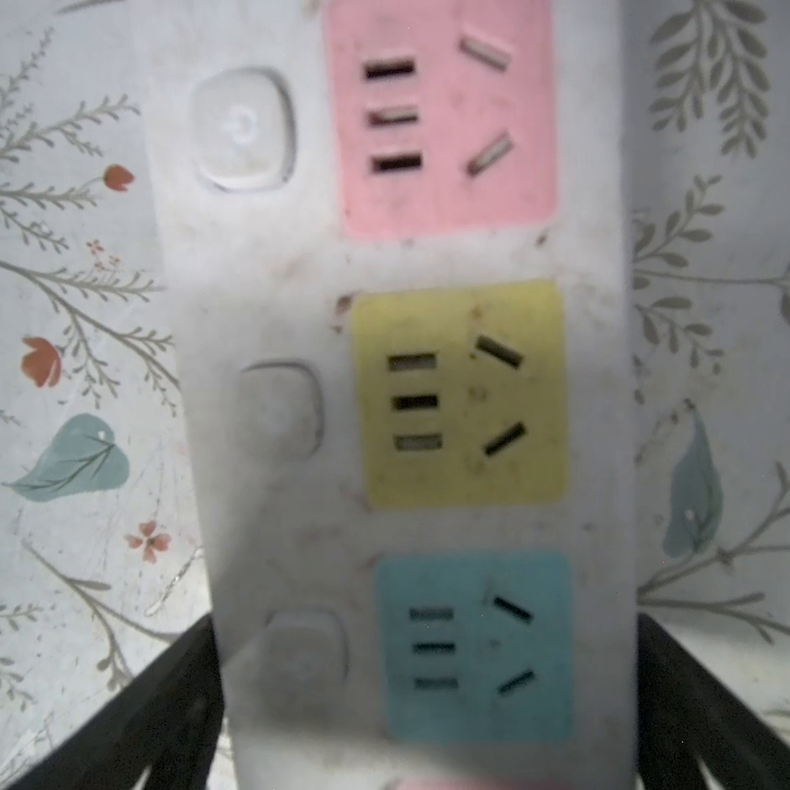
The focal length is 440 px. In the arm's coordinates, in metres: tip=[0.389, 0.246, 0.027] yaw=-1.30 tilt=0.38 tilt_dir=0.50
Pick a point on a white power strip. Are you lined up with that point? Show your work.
White power strip: pixel (386, 146)
Going straight down, the gripper lands at: (422, 638)
Error right in the picture ~ -0.004 m
Error up in the picture ~ 0.087 m
Picture right, in the arm's axes = (cos(yaw), sin(yaw)) = (cos(-1.30), sin(-1.30)) = (0.267, -0.964)
Picture up, in the arm's axes = (-sin(yaw), cos(yaw)) = (0.964, 0.267)
Move = error right * picture right + error up * picture up = -0.004 * (0.267, -0.964) + 0.087 * (0.964, 0.267) = (0.083, 0.027) m
Goal = tip + move = (0.389, 0.246) + (0.083, 0.027) = (0.472, 0.273) m
Length of the move = sqrt(0.083**2 + 0.027**2) = 0.087 m
Lined up (within 0.02 m)? 0.087 >= 0.02, so no
